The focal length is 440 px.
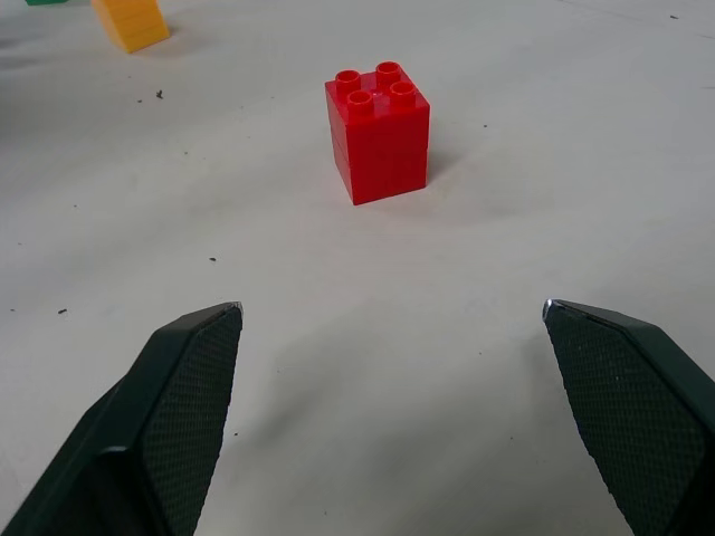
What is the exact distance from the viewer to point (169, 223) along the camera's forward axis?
169 millimetres

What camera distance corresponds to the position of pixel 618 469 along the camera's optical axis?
7.4cm

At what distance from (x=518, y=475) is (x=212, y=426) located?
6.6 cm

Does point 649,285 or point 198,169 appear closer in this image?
point 649,285

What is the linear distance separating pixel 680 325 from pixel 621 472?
0.225 ft

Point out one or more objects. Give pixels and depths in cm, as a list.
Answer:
- red cube (377, 135): 15.3 cm

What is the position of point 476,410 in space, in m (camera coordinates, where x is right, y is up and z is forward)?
(0.031, -0.036, 0.110)

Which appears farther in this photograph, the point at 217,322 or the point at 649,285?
the point at 649,285

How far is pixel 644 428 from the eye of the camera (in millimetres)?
68

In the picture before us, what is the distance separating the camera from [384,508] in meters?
0.098

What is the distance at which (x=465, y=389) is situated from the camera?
0.115 metres

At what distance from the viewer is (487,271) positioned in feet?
0.460

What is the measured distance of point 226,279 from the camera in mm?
147

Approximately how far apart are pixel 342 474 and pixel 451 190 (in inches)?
4.25

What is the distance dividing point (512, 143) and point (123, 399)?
169mm

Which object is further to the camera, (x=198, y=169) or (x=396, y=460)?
(x=198, y=169)

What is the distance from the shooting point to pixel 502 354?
12.0cm

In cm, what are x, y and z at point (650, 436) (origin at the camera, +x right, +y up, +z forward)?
(4.5, -2.6, 6.7)
